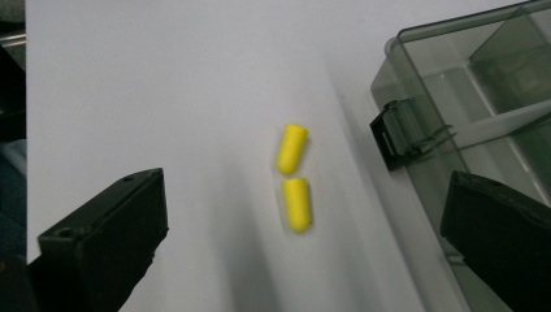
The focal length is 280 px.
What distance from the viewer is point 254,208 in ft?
0.458

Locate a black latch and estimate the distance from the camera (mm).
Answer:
(390, 133), 129 mm

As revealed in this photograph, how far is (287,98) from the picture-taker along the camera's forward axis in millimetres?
160

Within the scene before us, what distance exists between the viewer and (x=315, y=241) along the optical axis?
13.5 cm

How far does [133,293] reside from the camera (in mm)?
127

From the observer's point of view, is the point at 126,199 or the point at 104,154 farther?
the point at 104,154

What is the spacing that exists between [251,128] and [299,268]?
0.247 feet

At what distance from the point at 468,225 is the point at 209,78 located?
0.465 ft

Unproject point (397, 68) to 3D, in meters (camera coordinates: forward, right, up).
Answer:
(0.124, 0.054, 0.038)

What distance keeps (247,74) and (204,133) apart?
0.043m

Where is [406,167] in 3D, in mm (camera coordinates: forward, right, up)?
(146, 68, -6)

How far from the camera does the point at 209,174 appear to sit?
145mm

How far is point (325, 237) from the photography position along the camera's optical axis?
135 millimetres

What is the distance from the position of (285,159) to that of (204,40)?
94mm

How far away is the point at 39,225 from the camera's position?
13.7 cm

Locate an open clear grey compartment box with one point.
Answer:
[468, 117]

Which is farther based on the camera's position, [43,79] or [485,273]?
[43,79]

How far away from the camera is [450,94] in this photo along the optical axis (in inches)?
6.29

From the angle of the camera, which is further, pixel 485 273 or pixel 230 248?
pixel 230 248
